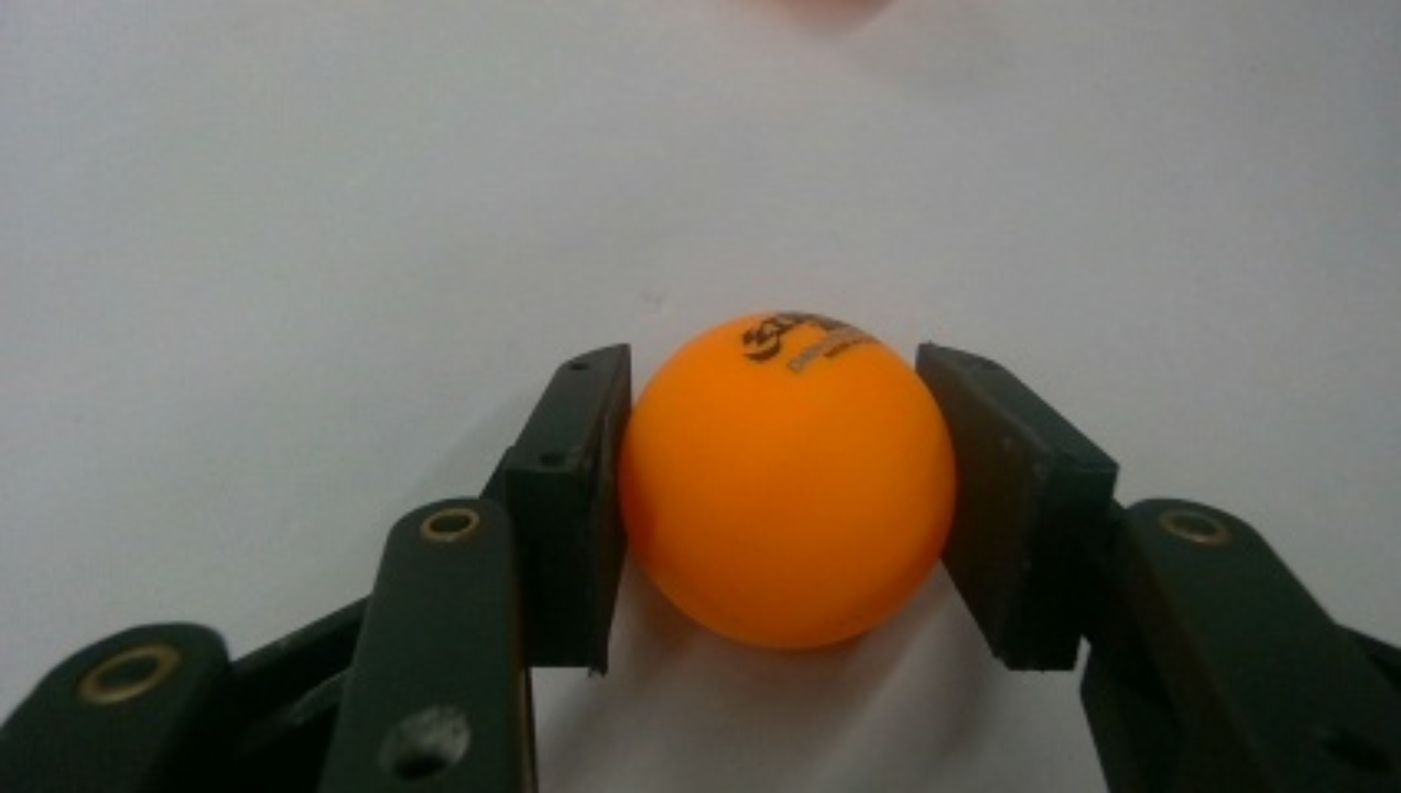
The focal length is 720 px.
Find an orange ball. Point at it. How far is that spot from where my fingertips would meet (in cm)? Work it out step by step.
Where the fingertips would meet: pixel (764, 409), depth ≈ 11.2 cm
Orange ball: pixel (784, 467), depth ≈ 6.3 cm
Ahead = object depth - fingertip depth = 6.3 - 11.2 = -4.9 cm
Right of the fingertips ≈ -0.2 cm
Down from the fingertips ≈ 0.4 cm
Straight-line distance = √(ahead² + right² + down²) = √((-4.9)² + (-0.2)² + 0.4²) = 4.9 cm
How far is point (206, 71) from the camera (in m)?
0.154
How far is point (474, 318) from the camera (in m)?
0.124
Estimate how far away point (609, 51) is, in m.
0.156
